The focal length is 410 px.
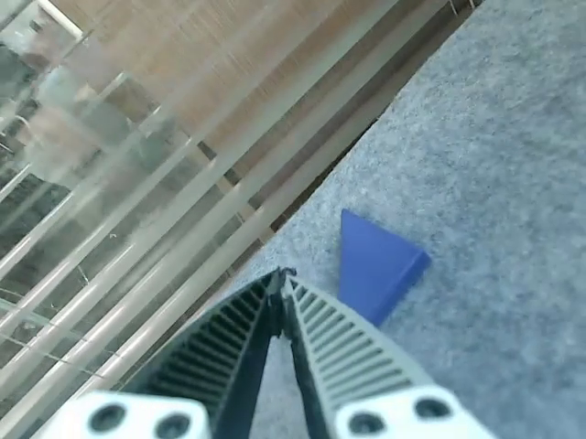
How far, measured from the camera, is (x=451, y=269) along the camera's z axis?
15.3 centimetres

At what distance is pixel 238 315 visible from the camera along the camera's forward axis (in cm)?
10.8

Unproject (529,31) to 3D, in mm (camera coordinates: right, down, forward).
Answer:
(114, -91, 200)

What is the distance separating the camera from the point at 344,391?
0.268 feet

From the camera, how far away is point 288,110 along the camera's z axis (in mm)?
289

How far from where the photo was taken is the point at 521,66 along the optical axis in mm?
190

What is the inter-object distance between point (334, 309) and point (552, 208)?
0.09 m

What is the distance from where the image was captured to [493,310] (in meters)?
0.14

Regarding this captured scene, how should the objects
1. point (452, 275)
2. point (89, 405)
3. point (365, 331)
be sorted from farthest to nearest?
point (452, 275)
point (365, 331)
point (89, 405)

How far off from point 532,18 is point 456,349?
17.0 cm

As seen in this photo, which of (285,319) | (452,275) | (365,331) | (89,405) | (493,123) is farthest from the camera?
(493,123)

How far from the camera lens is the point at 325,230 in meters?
0.21

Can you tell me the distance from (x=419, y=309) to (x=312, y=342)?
69mm

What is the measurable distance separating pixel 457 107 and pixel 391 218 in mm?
66

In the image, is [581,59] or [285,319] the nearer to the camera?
[285,319]

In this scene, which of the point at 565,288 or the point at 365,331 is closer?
the point at 365,331

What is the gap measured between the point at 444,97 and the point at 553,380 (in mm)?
144

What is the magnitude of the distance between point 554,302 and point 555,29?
136mm

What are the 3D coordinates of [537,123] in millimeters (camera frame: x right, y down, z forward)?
(98, -39, 166)

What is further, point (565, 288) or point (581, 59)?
point (581, 59)

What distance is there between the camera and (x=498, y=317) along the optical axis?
5.22 inches

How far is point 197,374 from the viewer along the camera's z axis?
89 millimetres

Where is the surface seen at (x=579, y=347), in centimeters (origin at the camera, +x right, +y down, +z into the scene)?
(7.9, 3.5, 11.4)
